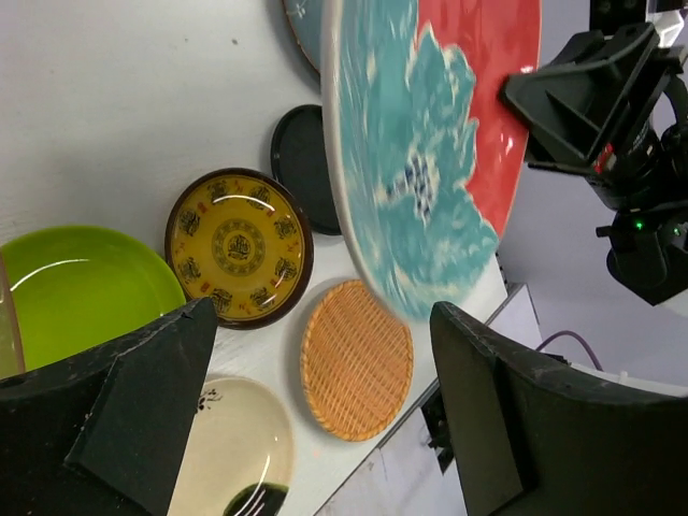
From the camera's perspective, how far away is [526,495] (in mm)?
75

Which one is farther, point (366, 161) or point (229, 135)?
point (229, 135)

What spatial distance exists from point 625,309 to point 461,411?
776 millimetres

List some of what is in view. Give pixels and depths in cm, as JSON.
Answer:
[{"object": "floral plate", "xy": [430, 139], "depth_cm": 20.5}]

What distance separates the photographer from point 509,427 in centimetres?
8.1

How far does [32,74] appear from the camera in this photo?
0.31 metres

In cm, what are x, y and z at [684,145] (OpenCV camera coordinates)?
(25.6, -8.5, 30.6)

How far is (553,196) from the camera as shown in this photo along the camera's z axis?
0.72 meters

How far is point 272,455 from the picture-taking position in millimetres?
403

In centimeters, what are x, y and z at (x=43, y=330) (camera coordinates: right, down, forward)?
(-20.4, 4.8, 29.1)

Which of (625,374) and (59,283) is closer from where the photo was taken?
(59,283)

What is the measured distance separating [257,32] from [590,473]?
50.3 centimetres

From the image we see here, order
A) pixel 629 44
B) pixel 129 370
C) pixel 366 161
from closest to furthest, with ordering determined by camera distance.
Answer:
pixel 129 370
pixel 366 161
pixel 629 44

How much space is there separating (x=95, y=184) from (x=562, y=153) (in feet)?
1.14

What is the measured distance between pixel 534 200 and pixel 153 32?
0.65m

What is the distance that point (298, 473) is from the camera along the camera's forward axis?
1.403 ft

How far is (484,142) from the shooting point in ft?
0.84

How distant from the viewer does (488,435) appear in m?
0.09
